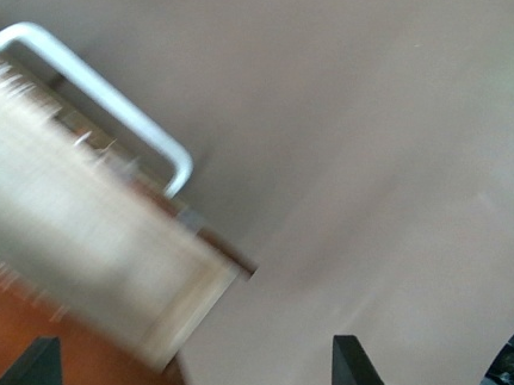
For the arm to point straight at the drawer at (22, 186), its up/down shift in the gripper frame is 3.9 cm up.
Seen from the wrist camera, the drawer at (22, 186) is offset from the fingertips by 15.2 cm left.
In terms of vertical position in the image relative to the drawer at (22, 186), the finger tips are further down.
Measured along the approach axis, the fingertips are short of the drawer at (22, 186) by 20.5 cm.
